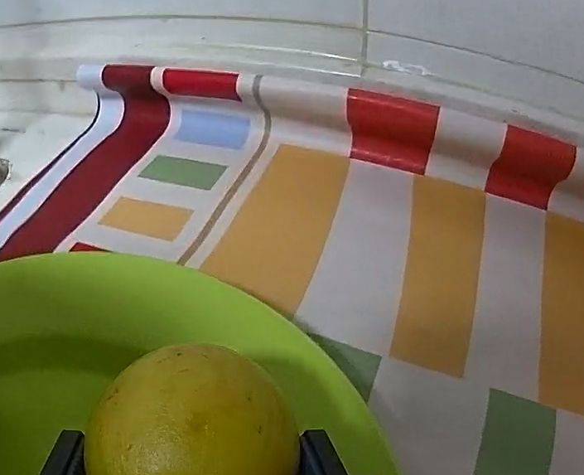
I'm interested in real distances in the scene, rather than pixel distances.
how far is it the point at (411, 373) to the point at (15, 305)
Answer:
14.3 cm.
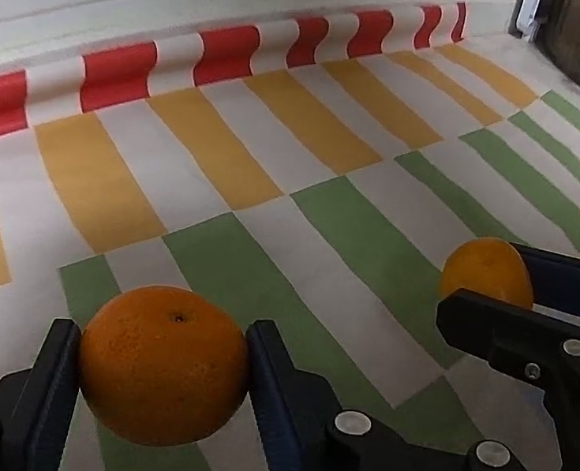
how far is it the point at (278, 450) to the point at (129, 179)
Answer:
17.8 cm.
